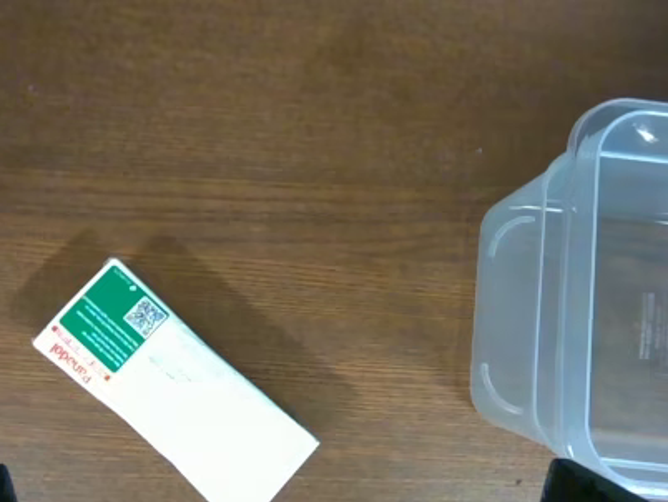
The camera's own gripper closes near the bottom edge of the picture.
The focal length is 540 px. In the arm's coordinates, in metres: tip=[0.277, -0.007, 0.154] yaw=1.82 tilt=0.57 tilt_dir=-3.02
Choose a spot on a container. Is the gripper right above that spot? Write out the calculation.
Container: pixel (642, 356)
Going straight down, the gripper lands at: (257, 414)
Offset right in the picture ≈ 0.199 m
Offset up in the picture ≈ 0.026 m
Picture right, in the arm's axes = (cos(yaw), sin(yaw)) = (cos(1.82), sin(1.82)) = (-0.247, 0.969)
Picture up, in the arm's axes = (-sin(yaw), cos(yaw)) = (-0.969, -0.247)
Move = offset right × picture right + offset up × picture up = 0.199 × (-0.247, 0.969) + 0.026 × (-0.969, -0.247) = (-0.074, 0.186) m
Goal = tip + move = (0.277, -0.007) + (-0.074, 0.186) = (0.203, 0.179) m
Distance to move = √((-0.074)² + 0.186²) = 0.200 m
Lined up (within 0.02 m)? 0.200 ≥ 0.02, so no
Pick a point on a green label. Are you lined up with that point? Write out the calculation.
Green label: pixel (113, 316)
Going straight down, the gripper lands at: (257, 414)
Offset right in the picture ≈ -0.062 m
Offset up in the picture ≈ 0.041 m
Picture right, in the arm's axes = (cos(yaw), sin(yaw)) = (cos(1.82), sin(1.82)) = (-0.247, 0.969)
Picture up, in the arm's axes = (-sin(yaw), cos(yaw)) = (-0.969, -0.247)
Move = offset right × picture right + offset up × picture up = -0.062 × (-0.247, 0.969) + 0.041 × (-0.969, -0.247) = (-0.024, -0.070) m
Goal = tip + move = (0.277, -0.007) + (-0.024, -0.070) = (0.253, -0.077) m
Distance to move = √((-0.024)² + (-0.070)²) = 0.074 m
Lined up (within 0.02 m)? 0.074 ≥ 0.02, so no
